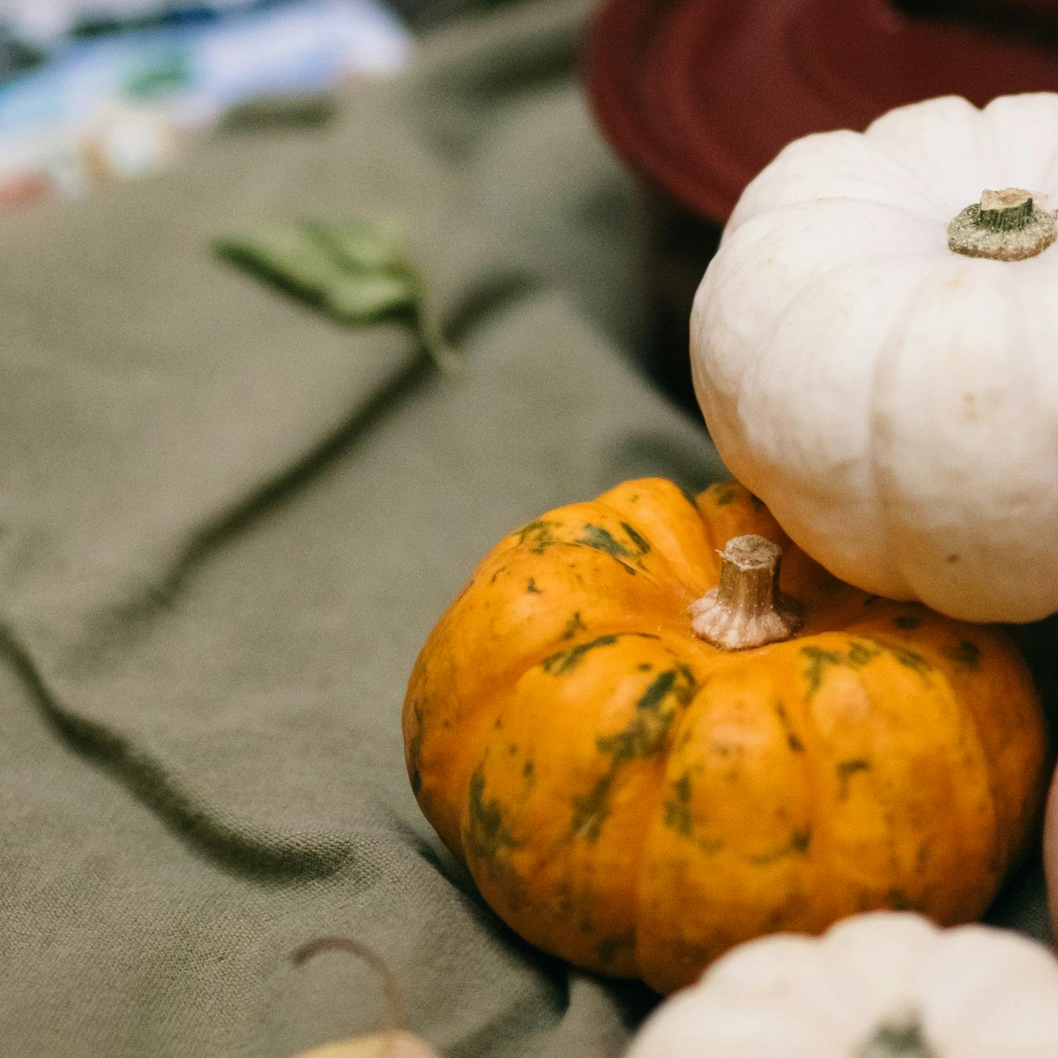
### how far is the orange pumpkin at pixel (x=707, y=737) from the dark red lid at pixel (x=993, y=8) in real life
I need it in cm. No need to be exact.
17 centimetres

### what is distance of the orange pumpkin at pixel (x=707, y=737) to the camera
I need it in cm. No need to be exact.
70 centimetres

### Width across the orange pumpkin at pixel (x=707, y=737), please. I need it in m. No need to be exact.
0.09 metres

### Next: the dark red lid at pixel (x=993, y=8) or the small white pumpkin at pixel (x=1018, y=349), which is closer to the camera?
the small white pumpkin

